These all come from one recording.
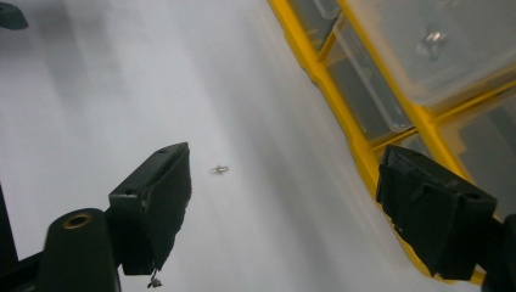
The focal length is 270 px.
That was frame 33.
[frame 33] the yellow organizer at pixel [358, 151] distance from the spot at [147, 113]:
24.4cm
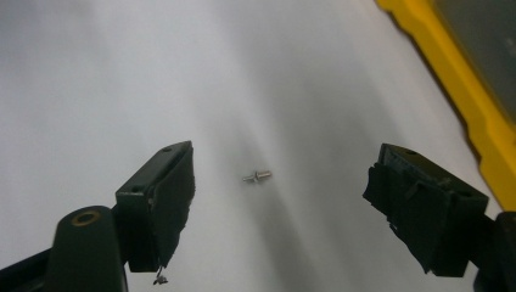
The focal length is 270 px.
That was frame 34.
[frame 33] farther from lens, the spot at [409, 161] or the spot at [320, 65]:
the spot at [320, 65]
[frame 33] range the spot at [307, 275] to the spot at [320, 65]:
23.6cm
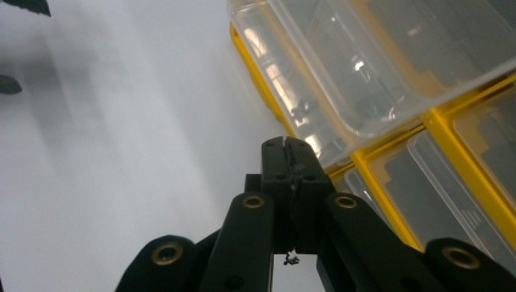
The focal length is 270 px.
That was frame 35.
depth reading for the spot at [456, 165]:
15.8cm
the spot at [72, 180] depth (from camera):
32.4cm
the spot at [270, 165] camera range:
9.1cm
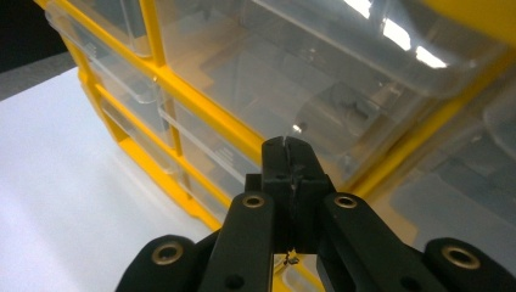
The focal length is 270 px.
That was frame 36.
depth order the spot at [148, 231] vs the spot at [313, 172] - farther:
the spot at [148, 231]
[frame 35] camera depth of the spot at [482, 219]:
15.7cm
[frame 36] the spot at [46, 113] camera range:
37.5cm
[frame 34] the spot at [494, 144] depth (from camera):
16.8cm
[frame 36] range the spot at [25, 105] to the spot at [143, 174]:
21.5cm
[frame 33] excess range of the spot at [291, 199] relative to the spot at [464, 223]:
23.2cm
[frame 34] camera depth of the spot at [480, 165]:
18.4cm
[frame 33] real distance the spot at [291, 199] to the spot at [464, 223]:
23.5cm
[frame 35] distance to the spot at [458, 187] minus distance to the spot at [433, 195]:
-3.1cm
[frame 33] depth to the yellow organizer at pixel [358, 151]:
29.1cm
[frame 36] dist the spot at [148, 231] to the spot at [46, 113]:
24.1cm
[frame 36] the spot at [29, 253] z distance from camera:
27.9cm
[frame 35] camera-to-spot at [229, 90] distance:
39.0cm
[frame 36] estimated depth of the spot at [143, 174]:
34.0cm
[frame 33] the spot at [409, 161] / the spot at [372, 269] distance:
25.0cm
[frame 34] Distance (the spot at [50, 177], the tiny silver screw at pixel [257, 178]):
13.6cm
